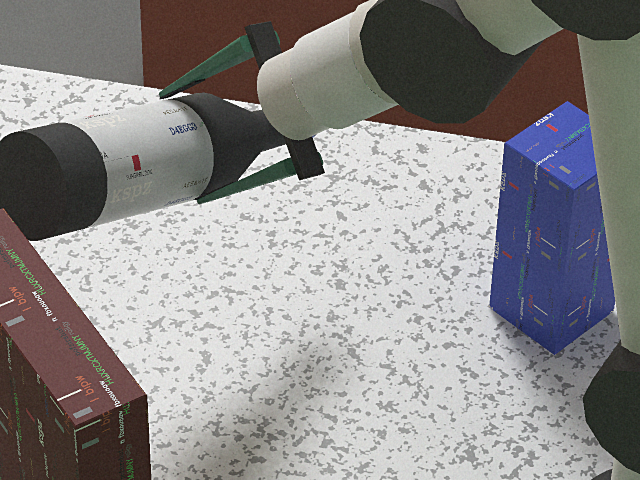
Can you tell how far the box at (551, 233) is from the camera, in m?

Roughly 1.87 m.

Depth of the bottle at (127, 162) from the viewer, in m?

Roughly 1.71 m.

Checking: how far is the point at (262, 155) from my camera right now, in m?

Roughly 2.10 m.

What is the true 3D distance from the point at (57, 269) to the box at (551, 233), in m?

Roughly 0.41 m.

